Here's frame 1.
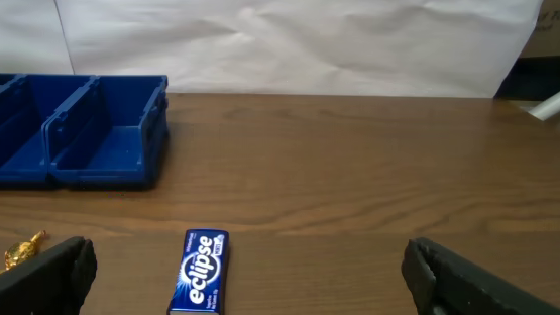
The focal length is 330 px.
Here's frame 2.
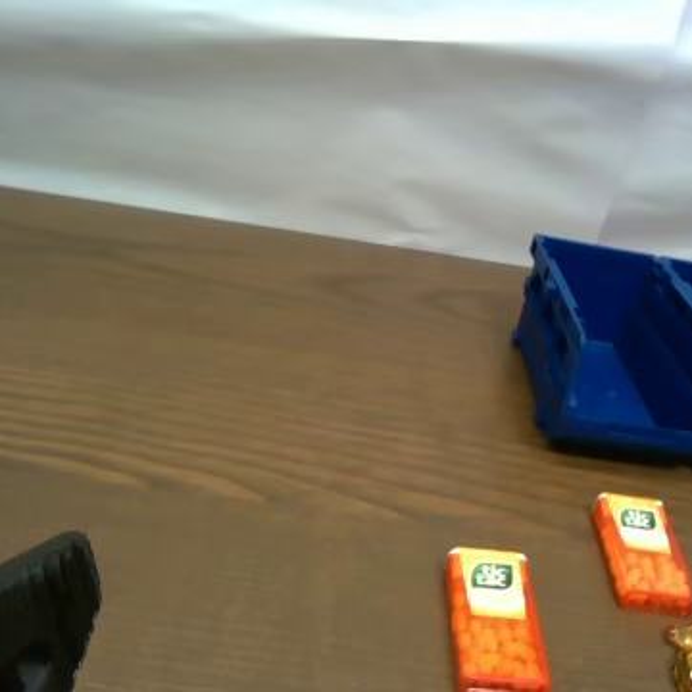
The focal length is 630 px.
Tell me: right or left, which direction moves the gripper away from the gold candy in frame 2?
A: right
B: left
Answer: B
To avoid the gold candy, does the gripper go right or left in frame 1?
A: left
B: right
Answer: B
